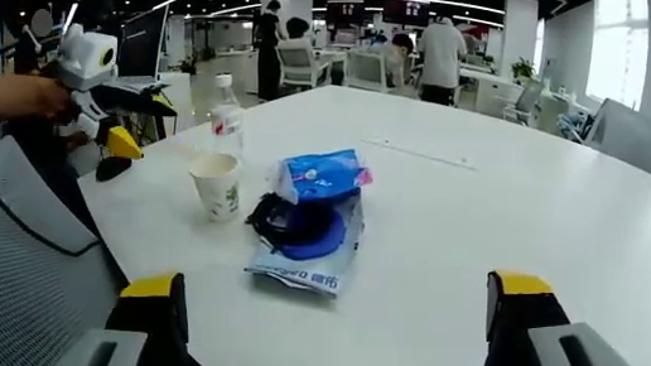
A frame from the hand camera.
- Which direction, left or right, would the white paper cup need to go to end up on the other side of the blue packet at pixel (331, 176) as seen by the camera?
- Right.
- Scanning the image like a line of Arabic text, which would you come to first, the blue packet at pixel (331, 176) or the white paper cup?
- The blue packet.
